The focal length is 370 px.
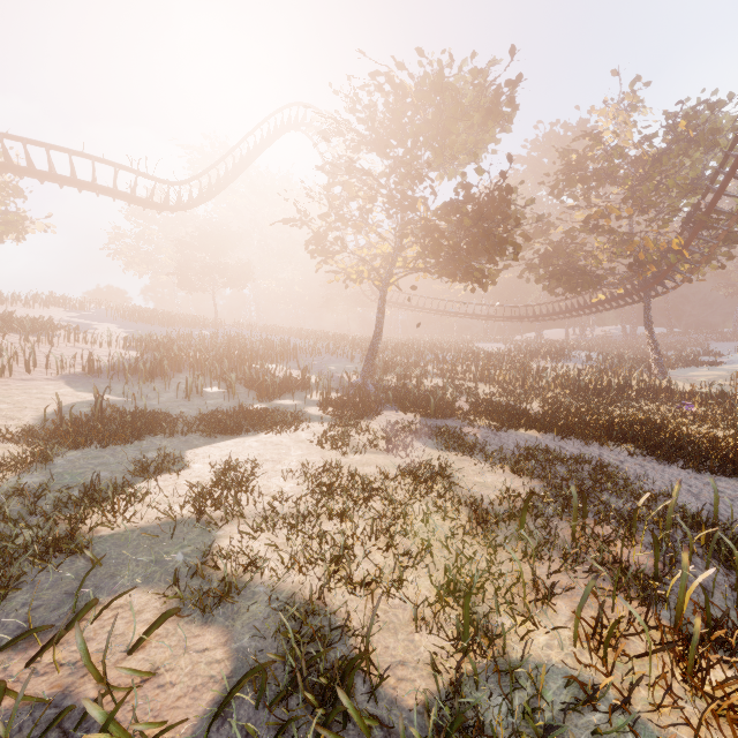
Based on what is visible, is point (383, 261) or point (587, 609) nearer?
point (587, 609)

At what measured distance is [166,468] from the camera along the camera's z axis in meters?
8.23

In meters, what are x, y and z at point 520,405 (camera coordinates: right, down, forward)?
(6.57, 1.57, 15.98)

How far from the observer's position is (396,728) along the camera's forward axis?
323 cm

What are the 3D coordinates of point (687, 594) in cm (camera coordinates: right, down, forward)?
(371, 262, 429)

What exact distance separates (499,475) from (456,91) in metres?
15.4

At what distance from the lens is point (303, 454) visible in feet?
32.3

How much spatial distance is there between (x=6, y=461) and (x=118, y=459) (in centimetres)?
198

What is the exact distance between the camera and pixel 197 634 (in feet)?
13.6

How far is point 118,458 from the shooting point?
884 cm

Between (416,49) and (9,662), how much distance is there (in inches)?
740

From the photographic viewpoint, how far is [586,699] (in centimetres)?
335

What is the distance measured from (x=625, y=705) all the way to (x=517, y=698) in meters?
0.95

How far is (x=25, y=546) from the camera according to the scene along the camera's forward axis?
17.5 feet

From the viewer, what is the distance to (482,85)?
15867 millimetres

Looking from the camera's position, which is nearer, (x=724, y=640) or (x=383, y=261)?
(x=724, y=640)

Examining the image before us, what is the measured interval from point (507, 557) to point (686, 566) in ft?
7.19

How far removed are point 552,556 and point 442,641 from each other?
2591 mm

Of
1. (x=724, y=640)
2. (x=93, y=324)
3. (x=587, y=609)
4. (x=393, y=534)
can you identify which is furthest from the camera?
(x=93, y=324)

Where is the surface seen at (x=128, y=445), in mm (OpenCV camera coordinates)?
(-6276, 2002, 9633)

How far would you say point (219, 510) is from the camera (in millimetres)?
6762

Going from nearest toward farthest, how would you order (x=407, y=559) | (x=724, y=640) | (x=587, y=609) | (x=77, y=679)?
1. (x=77, y=679)
2. (x=724, y=640)
3. (x=587, y=609)
4. (x=407, y=559)

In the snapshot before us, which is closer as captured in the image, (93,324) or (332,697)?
(332,697)
